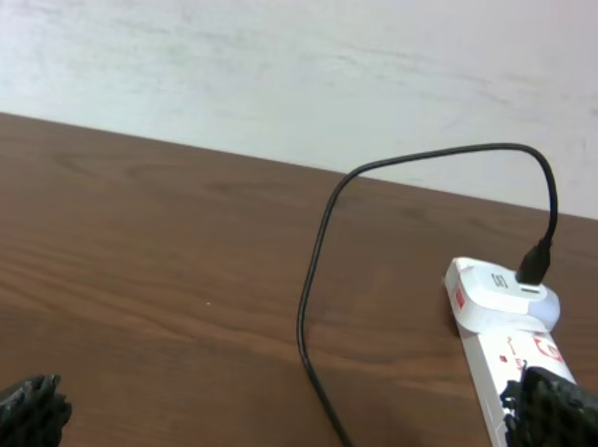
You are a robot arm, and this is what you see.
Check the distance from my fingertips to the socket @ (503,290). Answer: about 28 cm
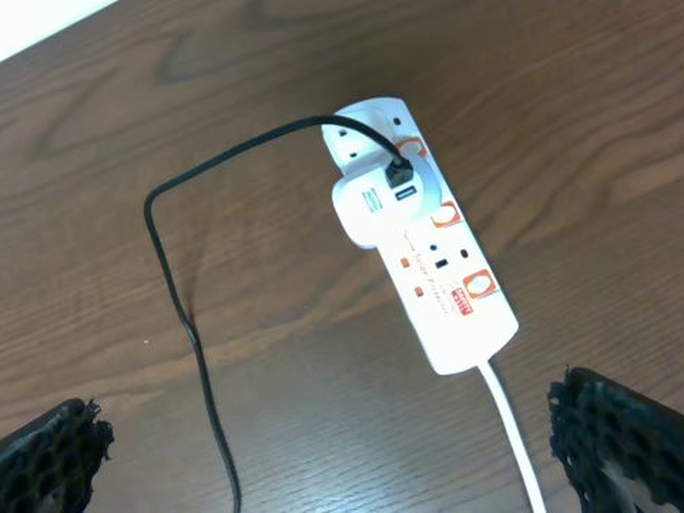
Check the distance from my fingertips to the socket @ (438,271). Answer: about 24 cm
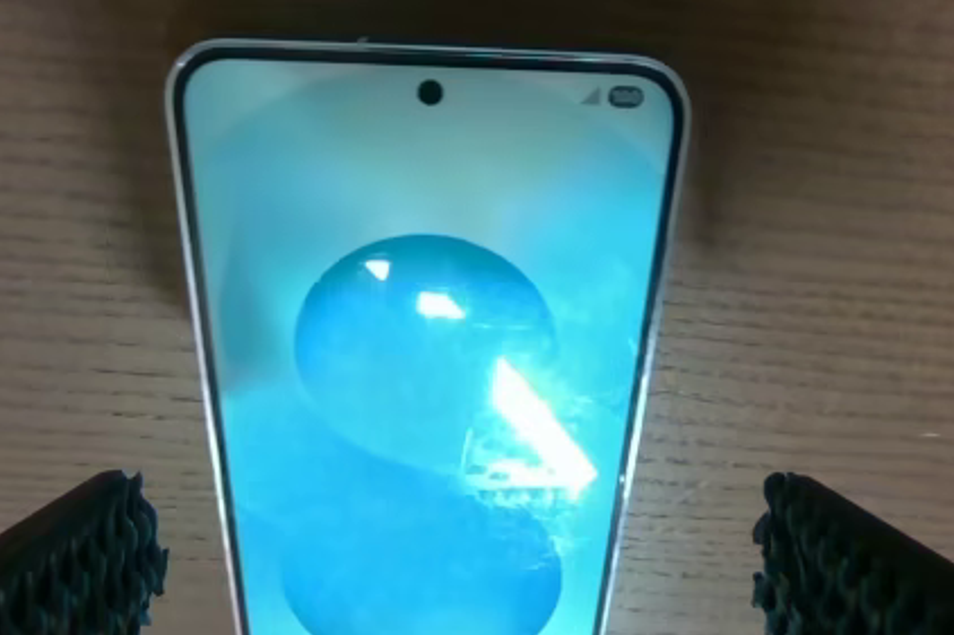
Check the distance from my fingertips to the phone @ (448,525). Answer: about 3 cm
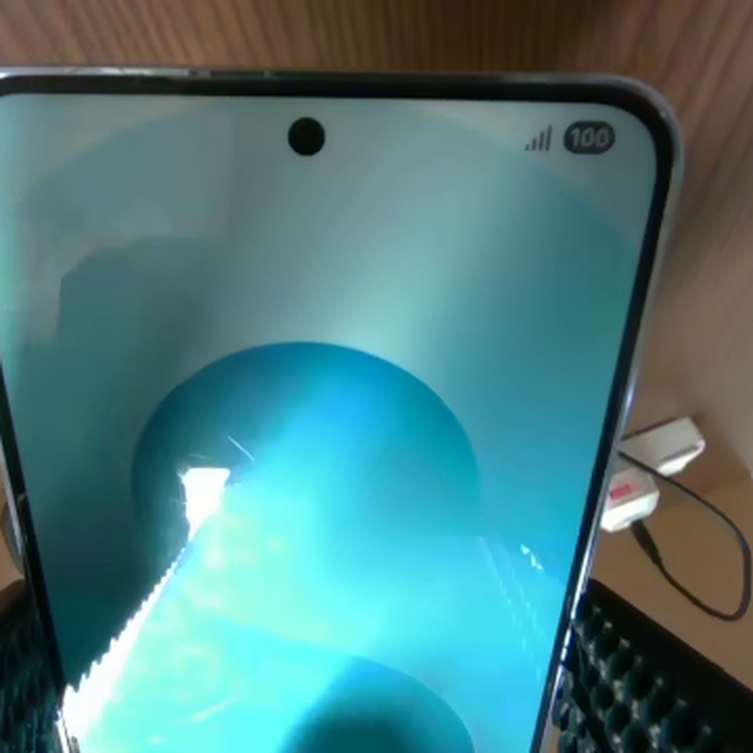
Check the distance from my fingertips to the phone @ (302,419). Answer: about 3 cm
